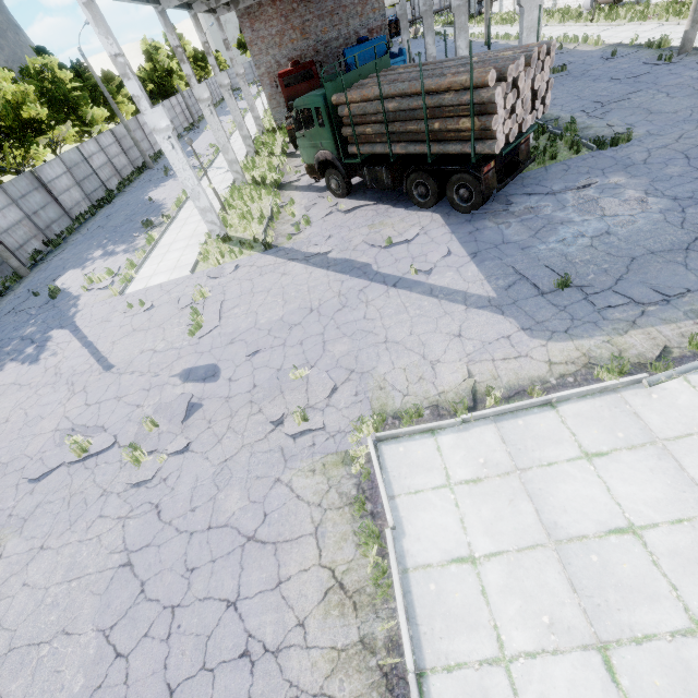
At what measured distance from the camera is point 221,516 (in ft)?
19.6

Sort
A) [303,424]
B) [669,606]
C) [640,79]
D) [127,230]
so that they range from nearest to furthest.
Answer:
1. [669,606]
2. [303,424]
3. [640,79]
4. [127,230]

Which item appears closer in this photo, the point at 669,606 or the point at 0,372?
the point at 669,606

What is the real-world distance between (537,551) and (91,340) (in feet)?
44.5

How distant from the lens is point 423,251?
1017 cm

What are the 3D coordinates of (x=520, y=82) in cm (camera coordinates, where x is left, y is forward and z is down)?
(-427, 868, -663)

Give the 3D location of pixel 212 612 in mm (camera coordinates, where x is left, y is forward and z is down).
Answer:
(1944, 4957, 3741)

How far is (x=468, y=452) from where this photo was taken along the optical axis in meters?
5.61

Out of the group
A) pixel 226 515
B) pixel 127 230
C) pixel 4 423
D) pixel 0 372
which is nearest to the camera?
pixel 226 515

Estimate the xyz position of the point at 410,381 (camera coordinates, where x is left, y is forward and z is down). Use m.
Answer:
(-1.22, 6.90, 0.64)

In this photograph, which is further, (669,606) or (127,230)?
(127,230)

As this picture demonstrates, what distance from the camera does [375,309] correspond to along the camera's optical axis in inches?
349

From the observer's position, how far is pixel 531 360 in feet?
21.4

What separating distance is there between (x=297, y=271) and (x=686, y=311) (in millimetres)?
9486

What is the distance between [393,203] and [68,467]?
12507 mm

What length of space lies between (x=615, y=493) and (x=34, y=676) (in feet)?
28.0

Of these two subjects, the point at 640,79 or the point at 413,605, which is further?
the point at 640,79

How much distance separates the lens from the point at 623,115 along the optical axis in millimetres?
13203

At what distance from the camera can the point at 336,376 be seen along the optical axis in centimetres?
756

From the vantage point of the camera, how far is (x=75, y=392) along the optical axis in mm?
9812

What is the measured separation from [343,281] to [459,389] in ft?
16.8

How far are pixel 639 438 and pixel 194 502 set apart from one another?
23.8 feet

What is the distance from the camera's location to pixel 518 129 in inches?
377
